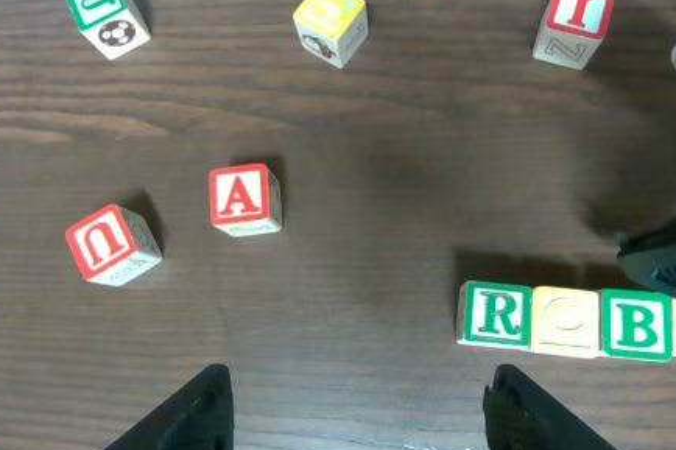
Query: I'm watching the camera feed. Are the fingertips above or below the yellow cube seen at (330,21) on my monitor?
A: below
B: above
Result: A: below
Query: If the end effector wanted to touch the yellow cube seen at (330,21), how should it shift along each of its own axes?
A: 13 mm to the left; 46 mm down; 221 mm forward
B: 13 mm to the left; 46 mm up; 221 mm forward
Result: B: 13 mm to the left; 46 mm up; 221 mm forward
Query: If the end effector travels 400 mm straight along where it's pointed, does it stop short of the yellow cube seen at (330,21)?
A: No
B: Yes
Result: A: No
